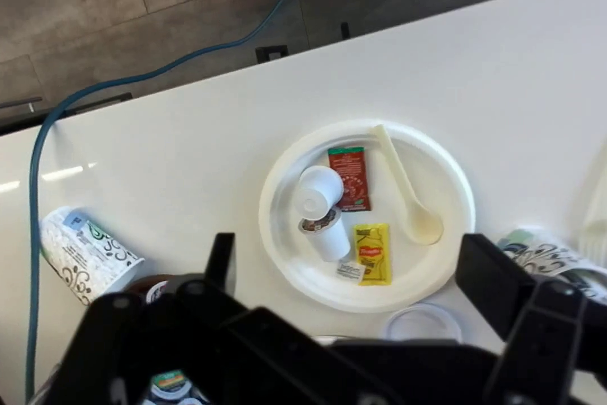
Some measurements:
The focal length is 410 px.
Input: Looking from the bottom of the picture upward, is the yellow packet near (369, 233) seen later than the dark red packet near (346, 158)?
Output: no
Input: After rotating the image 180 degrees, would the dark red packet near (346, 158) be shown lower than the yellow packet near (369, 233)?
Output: yes
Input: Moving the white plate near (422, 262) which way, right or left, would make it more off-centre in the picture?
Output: right
